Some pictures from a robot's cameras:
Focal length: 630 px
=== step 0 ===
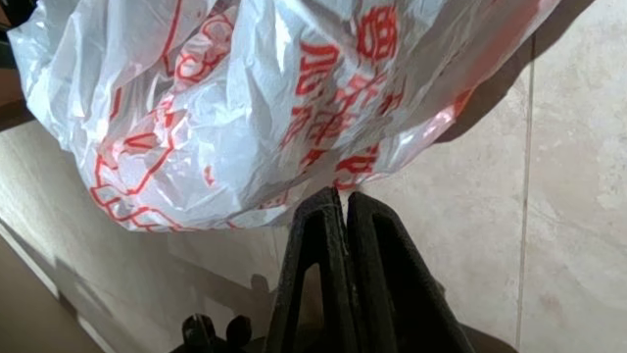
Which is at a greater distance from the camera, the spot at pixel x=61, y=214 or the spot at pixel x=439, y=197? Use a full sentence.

Measured from the camera, the farther of the spot at pixel x=61, y=214 and the spot at pixel x=439, y=197 is the spot at pixel x=61, y=214.

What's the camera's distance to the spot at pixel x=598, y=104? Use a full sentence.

The spot at pixel x=598, y=104 is at a depth of 45.4cm.

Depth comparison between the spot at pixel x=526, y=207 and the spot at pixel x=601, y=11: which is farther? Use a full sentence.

From the camera's viewpoint, the farther of the spot at pixel x=526, y=207 and the spot at pixel x=601, y=11 is the spot at pixel x=526, y=207.

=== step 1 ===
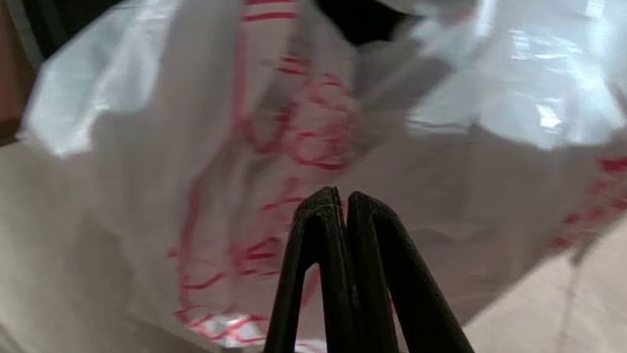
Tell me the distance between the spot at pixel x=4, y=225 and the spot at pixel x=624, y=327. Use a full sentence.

The real-world distance between the spot at pixel x=4, y=225 and the spot at pixel x=624, y=327 is approximately 89.2cm.

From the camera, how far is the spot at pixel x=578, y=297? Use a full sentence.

The depth at the spot at pixel x=578, y=297 is 47.9cm.

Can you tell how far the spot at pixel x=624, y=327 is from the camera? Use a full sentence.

The depth of the spot at pixel x=624, y=327 is 46.5cm.

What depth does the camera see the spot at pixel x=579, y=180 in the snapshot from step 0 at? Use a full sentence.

The distance from the camera to the spot at pixel x=579, y=180 in the snapshot from step 0 comes out to 48.4cm.

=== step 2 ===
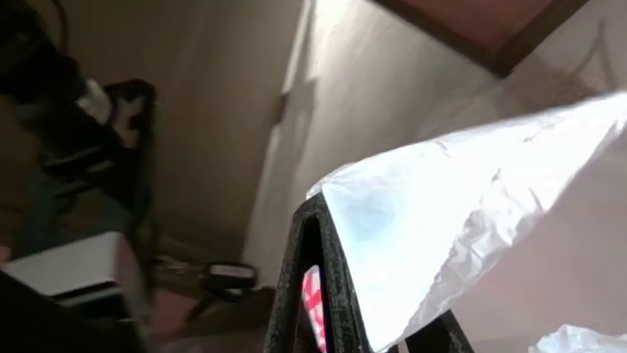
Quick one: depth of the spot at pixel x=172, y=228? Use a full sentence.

The depth at the spot at pixel x=172, y=228 is 140.9cm.

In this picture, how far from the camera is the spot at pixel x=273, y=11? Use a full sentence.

The distance from the camera to the spot at pixel x=273, y=11 comes out to 153.8cm.

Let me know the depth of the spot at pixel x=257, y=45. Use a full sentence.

The estimated depth of the spot at pixel x=257, y=45 from the camera is 151.4cm.

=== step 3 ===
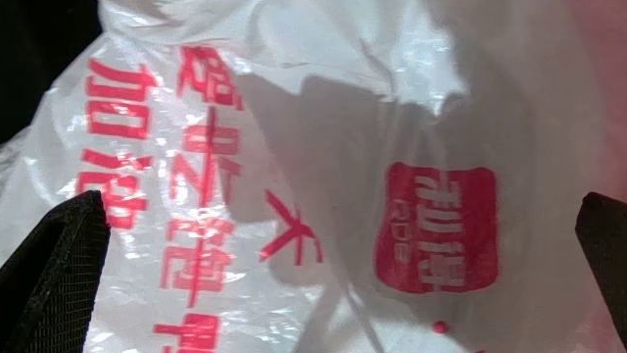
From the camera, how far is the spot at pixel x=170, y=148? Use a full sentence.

Measured from the camera, the spot at pixel x=170, y=148 is 19.4cm away.

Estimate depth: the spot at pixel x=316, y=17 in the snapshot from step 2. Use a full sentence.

The depth of the spot at pixel x=316, y=17 in the snapshot from step 2 is 156.7cm.

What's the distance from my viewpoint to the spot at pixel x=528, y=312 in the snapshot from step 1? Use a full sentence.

By my estimate, the spot at pixel x=528, y=312 in the snapshot from step 1 is 50.8cm from the camera.

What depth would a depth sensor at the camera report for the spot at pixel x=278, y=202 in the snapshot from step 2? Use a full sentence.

The spot at pixel x=278, y=202 in the snapshot from step 2 lies at roughly 141.7cm from the camera.

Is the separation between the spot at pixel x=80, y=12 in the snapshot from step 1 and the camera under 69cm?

Yep.

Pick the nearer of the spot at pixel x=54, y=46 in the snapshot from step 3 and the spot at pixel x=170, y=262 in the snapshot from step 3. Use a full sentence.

Weighing the spot at pixel x=54, y=46 in the snapshot from step 3 against the spot at pixel x=170, y=262 in the snapshot from step 3 for camera distance, the nearer is the spot at pixel x=170, y=262 in the snapshot from step 3.

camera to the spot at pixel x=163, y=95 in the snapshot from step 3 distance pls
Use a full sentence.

Looking through the camera, the spot at pixel x=163, y=95 in the snapshot from step 3 is about 19.4cm away.

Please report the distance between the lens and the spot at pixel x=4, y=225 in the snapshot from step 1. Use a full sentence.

Relative to the camera, the spot at pixel x=4, y=225 in the snapshot from step 1 sits at a depth of 99.1cm.

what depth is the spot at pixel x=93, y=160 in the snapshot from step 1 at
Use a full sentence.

The spot at pixel x=93, y=160 in the snapshot from step 1 lies at roughly 26.4cm from the camera.

